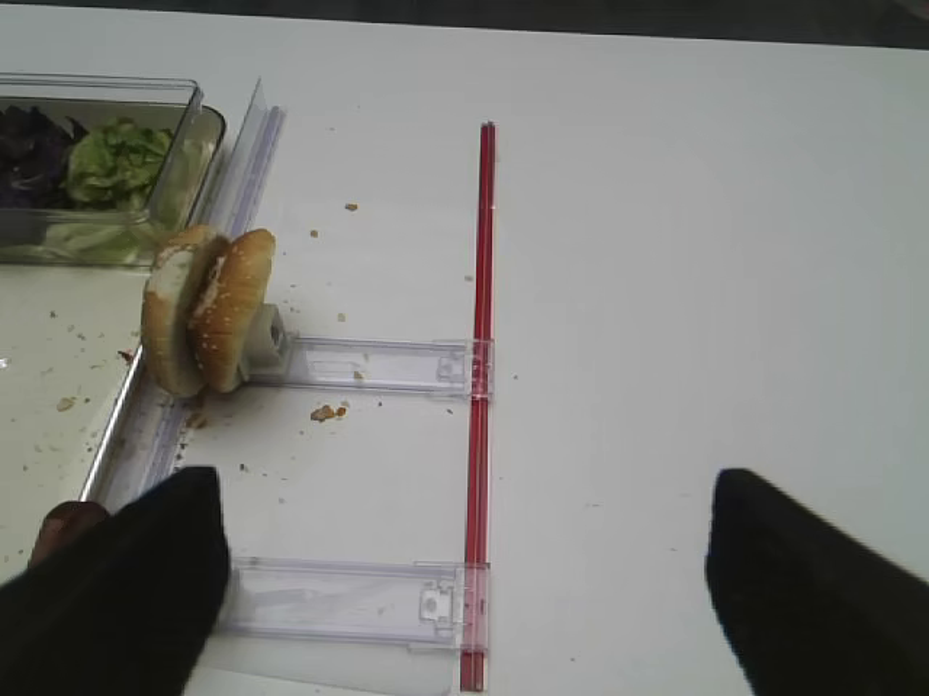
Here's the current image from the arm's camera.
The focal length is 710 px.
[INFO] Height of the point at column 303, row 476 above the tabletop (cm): 0
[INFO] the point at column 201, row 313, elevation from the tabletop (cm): 7
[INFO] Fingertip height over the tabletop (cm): 23
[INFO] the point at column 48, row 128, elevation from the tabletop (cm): 2
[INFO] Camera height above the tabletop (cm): 34
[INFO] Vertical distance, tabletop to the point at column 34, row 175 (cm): 2
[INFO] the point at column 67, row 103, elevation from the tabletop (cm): 3
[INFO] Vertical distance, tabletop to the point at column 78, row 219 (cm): 3
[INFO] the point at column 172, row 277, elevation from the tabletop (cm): 9
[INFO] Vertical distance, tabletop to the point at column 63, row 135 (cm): 2
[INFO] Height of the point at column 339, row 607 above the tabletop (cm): 0
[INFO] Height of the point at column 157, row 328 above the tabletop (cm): 8
